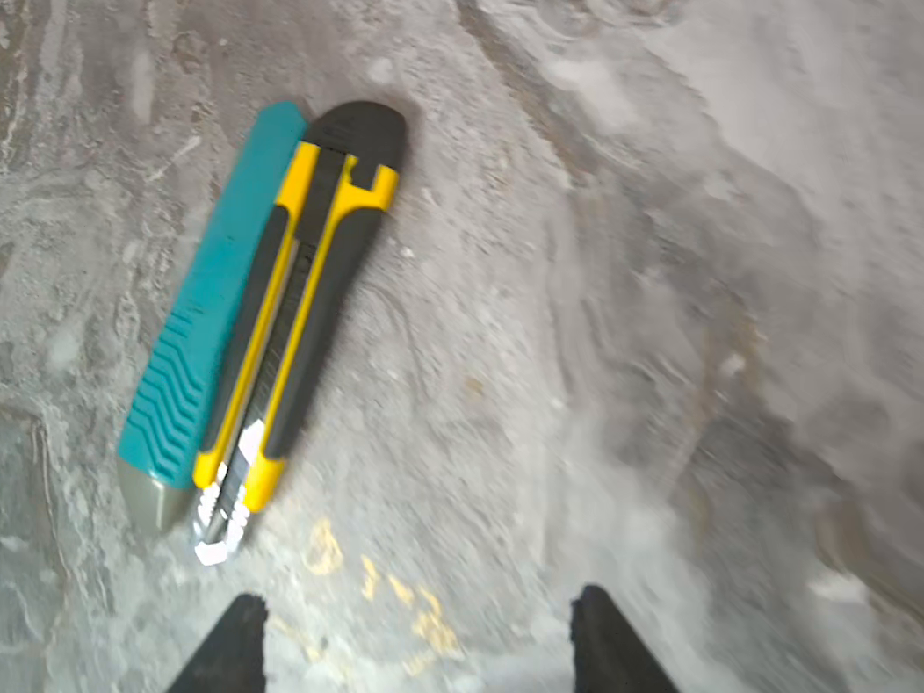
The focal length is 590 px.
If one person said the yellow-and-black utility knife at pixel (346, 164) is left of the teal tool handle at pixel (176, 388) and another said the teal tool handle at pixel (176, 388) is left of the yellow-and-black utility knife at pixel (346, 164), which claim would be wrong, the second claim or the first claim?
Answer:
the first claim
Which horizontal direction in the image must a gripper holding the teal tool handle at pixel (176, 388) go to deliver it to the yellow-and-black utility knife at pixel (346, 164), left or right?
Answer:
right
